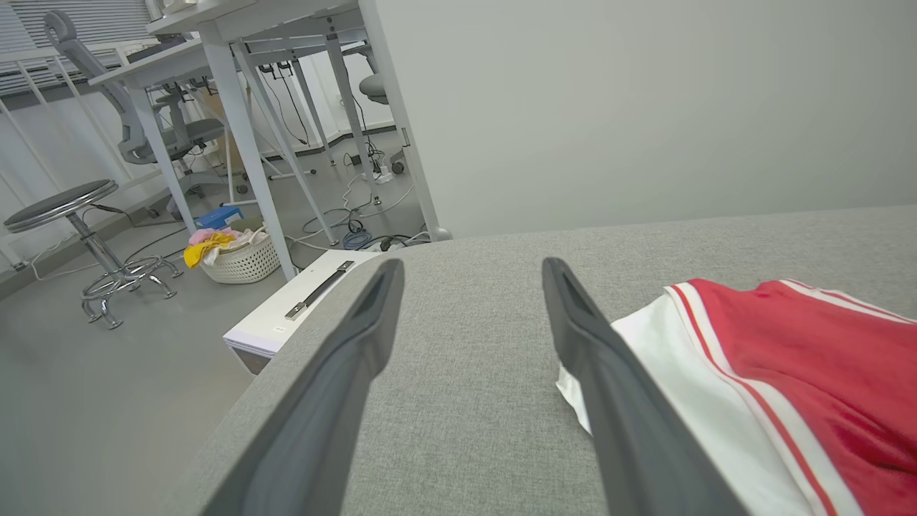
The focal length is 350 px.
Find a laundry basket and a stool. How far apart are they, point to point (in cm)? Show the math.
Laundry basket: at (243, 266), depth ≈ 120.2 cm
Stool: at (122, 276), depth ≈ 129.9 cm
Gap in the image plane ≈ 55.1 cm
Depth gap = 129.9 - 120.2 = 9.7 cm
Distance = √(gap in the image plane² + depth gap²) = √(55.1² + 9.7²) = 55.9 cm
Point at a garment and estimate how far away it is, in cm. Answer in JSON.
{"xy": [778, 362], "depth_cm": 18.8}
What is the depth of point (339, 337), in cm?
7.8
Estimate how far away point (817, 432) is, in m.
0.152
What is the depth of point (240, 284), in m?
1.303
